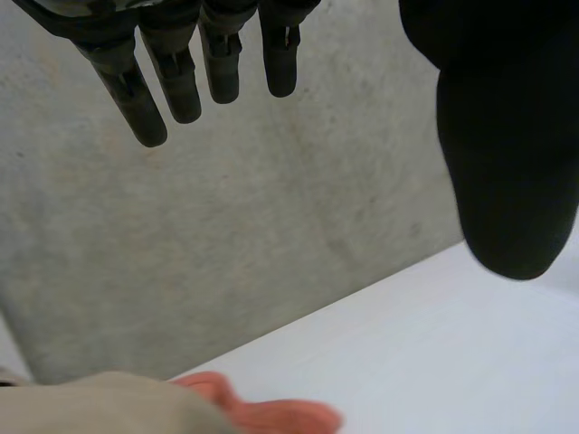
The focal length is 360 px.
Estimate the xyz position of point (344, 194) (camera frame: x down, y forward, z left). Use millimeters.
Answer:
(-52, 732, -111)

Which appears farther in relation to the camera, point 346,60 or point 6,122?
point 346,60

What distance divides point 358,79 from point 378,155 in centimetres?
16.3

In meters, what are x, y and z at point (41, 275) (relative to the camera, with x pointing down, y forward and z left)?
(0.095, 0.607, 0.430)

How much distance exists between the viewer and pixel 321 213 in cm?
72.2

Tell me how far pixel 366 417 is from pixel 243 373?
0.262m

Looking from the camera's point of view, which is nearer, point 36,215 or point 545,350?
point 545,350

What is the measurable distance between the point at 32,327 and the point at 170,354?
0.238 metres

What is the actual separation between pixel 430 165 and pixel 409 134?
84 mm

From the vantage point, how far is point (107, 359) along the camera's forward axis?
638 mm

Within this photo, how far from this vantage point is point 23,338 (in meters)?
0.595

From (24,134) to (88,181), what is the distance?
0.404 feet

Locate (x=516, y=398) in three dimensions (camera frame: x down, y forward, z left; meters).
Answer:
(0.166, 0.327, -0.210)

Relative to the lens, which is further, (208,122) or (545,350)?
(208,122)

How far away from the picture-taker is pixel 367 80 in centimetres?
73.4

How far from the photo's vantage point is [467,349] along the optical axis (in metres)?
0.418

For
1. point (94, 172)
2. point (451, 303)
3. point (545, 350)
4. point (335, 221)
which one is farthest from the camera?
point (335, 221)

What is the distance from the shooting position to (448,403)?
1.152 feet

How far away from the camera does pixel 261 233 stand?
0.694 m

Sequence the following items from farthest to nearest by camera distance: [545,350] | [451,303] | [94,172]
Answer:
[94,172] → [451,303] → [545,350]

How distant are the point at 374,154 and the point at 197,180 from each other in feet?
1.192

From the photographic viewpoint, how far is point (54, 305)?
0.614 metres

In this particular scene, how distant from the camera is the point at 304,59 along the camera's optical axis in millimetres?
701
